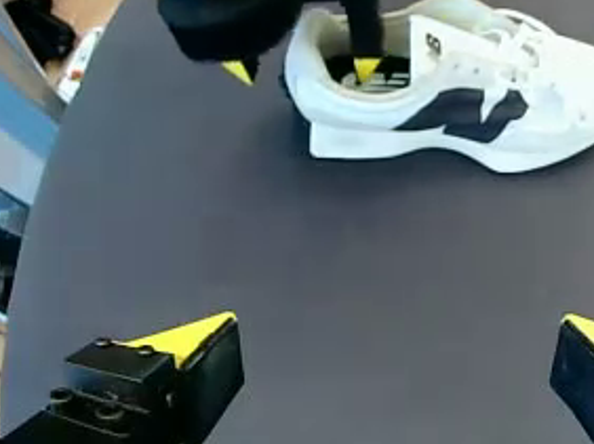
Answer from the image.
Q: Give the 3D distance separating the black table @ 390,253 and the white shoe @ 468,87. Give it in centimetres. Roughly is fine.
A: 14 centimetres
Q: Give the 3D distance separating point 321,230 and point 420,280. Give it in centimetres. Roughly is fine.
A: 9 centimetres
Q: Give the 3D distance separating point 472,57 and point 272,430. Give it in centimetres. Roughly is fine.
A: 31 centimetres
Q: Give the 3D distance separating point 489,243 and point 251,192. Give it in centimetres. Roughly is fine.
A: 20 centimetres
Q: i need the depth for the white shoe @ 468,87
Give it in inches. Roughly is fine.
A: 11 inches
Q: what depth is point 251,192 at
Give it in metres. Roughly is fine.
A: 0.38 metres
